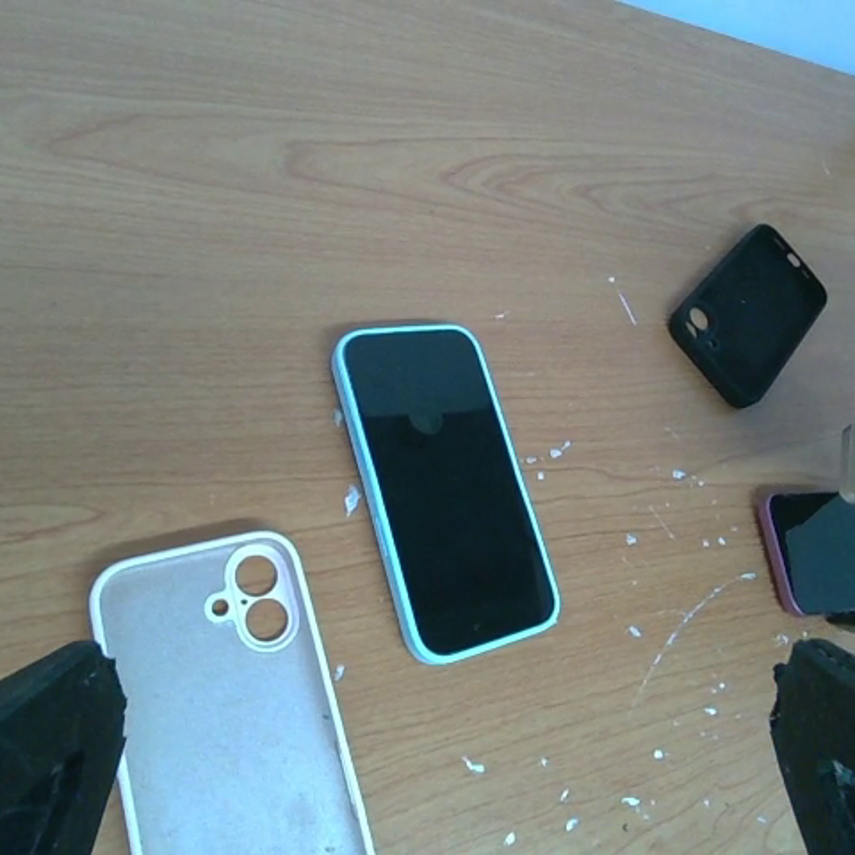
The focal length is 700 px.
To keep away from the light-blue case seen at (374, 497), should the gripper head left or head right?
Right.
Where the light-blue case seen at (374, 497) currently is, that's where the phone seen at (465, 560) should go; what's the move in the camera's left/right, up/down and forward/back directions? (in mm)
Left by 39 millimeters, then up by 28 millimeters, then back by 7 millimeters.
